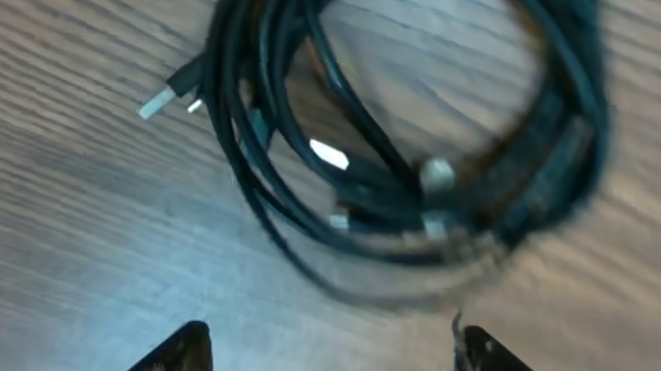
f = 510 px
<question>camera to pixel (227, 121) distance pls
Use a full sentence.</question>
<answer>The distance between the camera and pixel (227, 121) comes out to 6.8 in.</answer>
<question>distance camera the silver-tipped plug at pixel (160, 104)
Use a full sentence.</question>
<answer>The camera sees the silver-tipped plug at pixel (160, 104) at a depth of 7.0 in.</answer>
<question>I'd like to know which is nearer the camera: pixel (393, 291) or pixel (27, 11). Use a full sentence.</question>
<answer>Between pixel (393, 291) and pixel (27, 11), the lens is nearest to pixel (27, 11).</answer>
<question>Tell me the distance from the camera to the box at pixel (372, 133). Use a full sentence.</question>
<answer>I can't find the box in this picture.</answer>
